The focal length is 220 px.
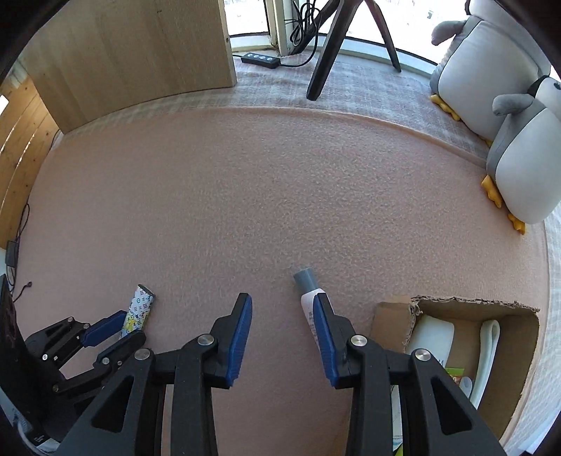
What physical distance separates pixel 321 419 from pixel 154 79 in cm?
47.0

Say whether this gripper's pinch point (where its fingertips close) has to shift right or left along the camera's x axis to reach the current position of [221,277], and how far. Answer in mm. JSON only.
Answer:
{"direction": "left", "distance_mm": 51}

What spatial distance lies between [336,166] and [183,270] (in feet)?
0.555

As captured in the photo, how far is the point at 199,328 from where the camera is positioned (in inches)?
6.44

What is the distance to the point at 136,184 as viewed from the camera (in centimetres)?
20.9

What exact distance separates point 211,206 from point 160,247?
0.212 feet

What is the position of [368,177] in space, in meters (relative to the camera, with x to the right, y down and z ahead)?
(0.081, -0.062, 0.185)

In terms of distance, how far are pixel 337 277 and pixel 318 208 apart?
0.196ft

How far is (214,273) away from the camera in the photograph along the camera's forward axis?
6.87 inches

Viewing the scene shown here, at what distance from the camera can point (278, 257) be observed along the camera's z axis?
0.568 feet

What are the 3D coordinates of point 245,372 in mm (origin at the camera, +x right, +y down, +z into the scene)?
(-29, 104, 152)

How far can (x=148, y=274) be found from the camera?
7.06 inches

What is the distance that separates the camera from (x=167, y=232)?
7.41 inches

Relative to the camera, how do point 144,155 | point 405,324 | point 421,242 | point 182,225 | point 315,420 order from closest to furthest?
point 405,324 < point 315,420 < point 421,242 < point 182,225 < point 144,155

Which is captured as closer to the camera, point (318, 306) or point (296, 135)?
point (318, 306)

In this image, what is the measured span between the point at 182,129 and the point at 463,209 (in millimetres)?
339

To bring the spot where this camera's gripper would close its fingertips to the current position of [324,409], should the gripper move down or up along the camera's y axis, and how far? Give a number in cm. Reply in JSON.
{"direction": "down", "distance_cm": 10.1}

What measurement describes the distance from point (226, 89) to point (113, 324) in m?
0.318

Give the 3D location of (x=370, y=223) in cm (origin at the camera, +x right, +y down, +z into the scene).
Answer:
(7.6, -1.7, 17.4)

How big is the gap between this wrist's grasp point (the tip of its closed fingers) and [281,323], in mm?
40

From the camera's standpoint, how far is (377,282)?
0.161 metres

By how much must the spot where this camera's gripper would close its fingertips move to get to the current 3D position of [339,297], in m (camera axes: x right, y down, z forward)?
(0.044, 0.006, 0.032)

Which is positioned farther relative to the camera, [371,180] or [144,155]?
[144,155]

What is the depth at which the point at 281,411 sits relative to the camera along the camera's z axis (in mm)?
140

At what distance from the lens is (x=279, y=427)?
13.6cm

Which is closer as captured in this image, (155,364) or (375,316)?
(155,364)

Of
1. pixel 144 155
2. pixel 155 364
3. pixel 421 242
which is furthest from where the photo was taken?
pixel 144 155
